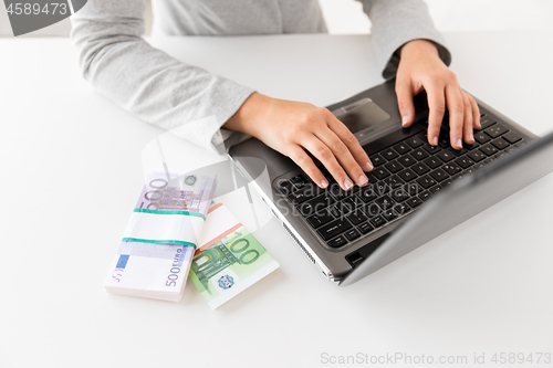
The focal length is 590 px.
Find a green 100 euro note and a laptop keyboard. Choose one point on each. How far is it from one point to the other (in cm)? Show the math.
Green 100 euro note: pixel (230, 266), depth ~ 61.0 cm
Laptop keyboard: pixel (394, 181), depth ~ 66.1 cm
Difference across the image ~ 20.1 cm
Depth difference = 66.1 - 61.0 = 5.1 cm
Straight-line distance = sqrt(difference across the image**2 + depth difference**2) = sqrt(20.1**2 + 5.1**2) = 20.7 cm
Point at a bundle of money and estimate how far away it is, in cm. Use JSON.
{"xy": [162, 237], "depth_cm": 62.6}
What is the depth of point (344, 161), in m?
0.669
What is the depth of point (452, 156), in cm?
69.6
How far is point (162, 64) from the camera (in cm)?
78.7
